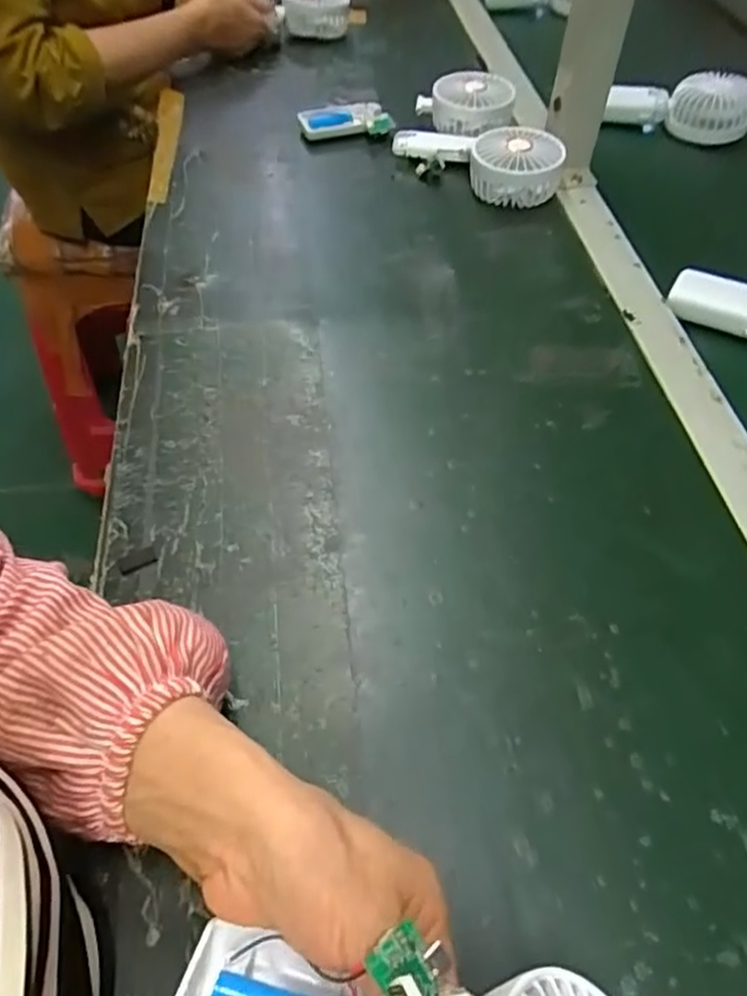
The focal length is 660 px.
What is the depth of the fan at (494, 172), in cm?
64.3
